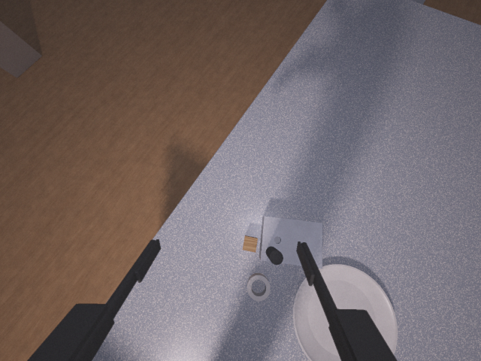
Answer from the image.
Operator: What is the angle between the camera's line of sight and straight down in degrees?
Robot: 15°.
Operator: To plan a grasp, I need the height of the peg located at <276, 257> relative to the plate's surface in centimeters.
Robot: 6 centimeters.
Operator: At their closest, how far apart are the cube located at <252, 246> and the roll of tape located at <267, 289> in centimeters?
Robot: 5 centimeters.
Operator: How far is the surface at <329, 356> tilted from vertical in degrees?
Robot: 76°.
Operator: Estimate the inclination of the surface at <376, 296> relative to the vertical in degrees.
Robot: 72°.
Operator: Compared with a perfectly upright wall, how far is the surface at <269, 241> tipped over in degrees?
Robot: 90°.
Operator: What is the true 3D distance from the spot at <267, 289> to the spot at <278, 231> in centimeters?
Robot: 13 centimeters.
